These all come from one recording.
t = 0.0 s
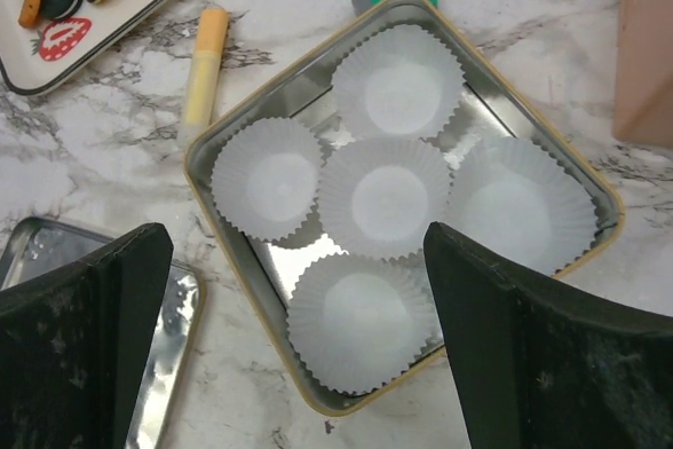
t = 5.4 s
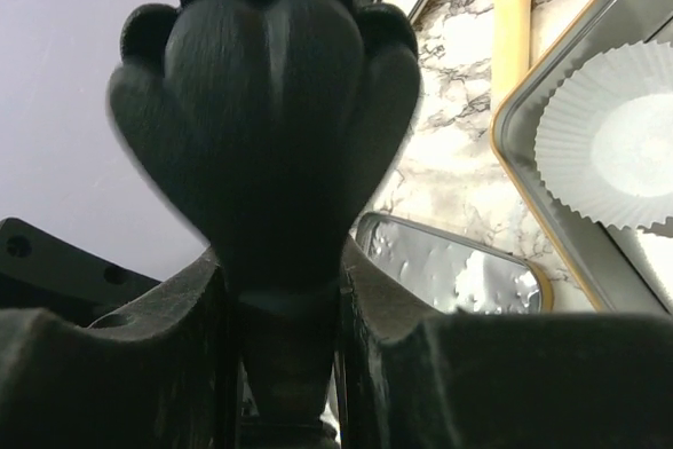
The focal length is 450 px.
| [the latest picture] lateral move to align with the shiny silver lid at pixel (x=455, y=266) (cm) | 11 to the right |
